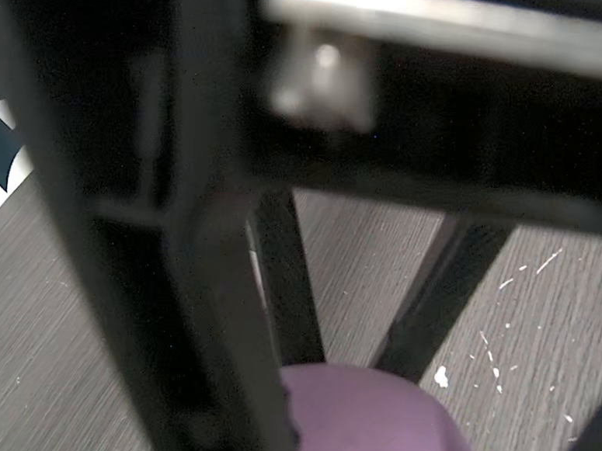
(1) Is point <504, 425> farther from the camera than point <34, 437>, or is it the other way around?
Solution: point <34, 437>
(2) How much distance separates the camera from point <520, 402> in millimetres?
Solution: 263
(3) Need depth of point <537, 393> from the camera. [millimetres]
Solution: 263
